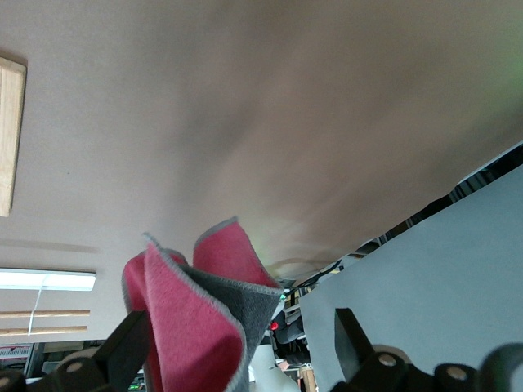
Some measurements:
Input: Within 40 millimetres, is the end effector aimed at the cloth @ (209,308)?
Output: yep
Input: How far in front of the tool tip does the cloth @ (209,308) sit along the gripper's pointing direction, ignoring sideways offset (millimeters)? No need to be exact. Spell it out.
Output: twenty-two millimetres
